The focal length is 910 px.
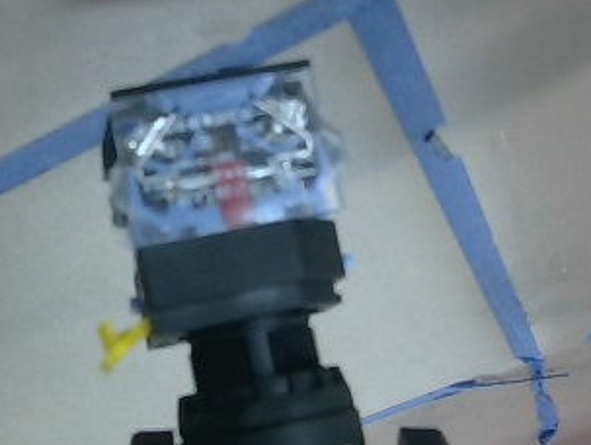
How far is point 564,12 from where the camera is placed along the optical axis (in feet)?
0.647

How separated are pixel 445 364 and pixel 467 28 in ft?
0.628

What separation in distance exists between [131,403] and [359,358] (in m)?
0.082

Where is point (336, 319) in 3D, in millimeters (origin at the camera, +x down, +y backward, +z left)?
(31, -294, -13)

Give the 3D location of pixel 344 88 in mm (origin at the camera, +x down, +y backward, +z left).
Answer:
(-28, -197, -10)

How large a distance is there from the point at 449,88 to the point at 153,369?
13.7cm

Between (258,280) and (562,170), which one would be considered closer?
(258,280)

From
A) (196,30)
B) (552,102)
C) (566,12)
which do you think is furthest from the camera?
(552,102)

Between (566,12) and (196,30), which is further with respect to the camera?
(566,12)

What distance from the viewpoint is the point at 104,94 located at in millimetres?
177

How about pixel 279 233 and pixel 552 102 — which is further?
pixel 552 102

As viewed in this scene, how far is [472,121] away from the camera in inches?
8.71

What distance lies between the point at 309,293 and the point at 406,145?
0.094m

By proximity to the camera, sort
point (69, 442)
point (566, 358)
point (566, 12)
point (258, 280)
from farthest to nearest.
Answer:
1. point (566, 358)
2. point (69, 442)
3. point (566, 12)
4. point (258, 280)

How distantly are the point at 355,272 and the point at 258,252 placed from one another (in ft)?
0.460

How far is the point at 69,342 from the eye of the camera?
258 mm

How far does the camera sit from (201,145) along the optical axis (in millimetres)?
136

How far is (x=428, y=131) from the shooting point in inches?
8.66

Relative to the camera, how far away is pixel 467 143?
0.751 feet

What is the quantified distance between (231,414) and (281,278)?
2.1 cm

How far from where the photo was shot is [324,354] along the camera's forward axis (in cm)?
31.6

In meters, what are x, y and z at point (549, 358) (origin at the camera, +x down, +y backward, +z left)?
(0.056, -0.383, -0.104)

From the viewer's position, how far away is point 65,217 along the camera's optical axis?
20.7 centimetres
